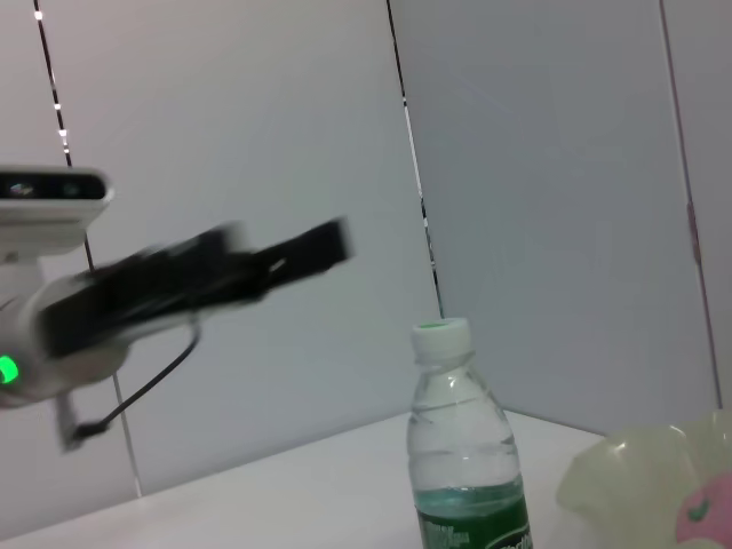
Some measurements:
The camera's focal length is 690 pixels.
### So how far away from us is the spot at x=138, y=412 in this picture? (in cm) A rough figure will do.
76cm.

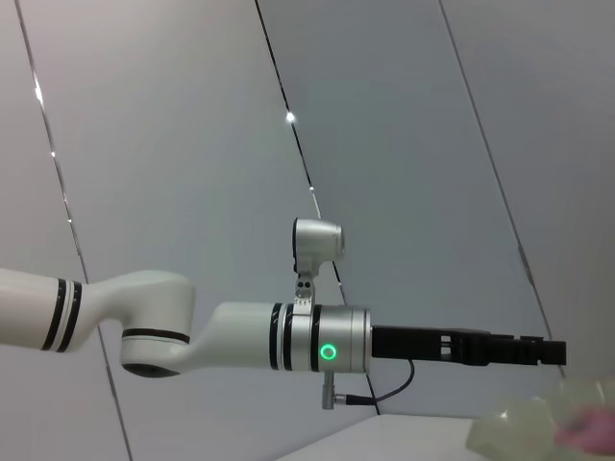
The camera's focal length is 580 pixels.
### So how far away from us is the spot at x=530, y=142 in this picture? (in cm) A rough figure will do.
64cm.

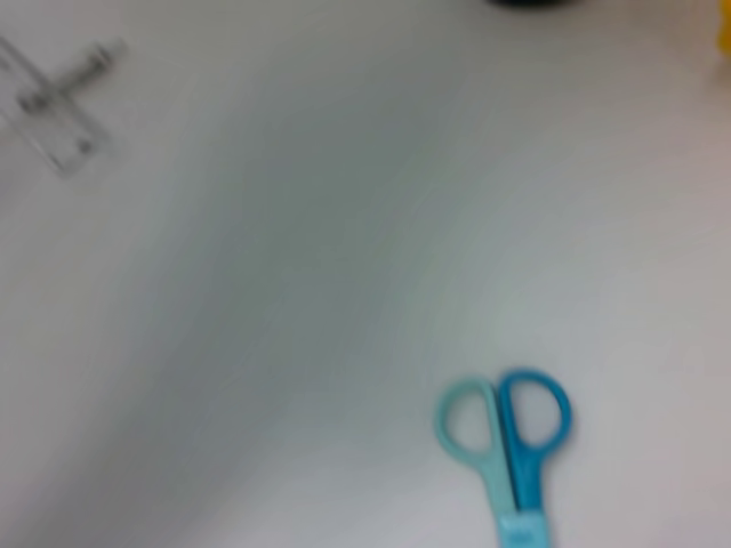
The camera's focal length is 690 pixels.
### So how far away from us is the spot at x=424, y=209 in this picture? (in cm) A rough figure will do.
32cm.

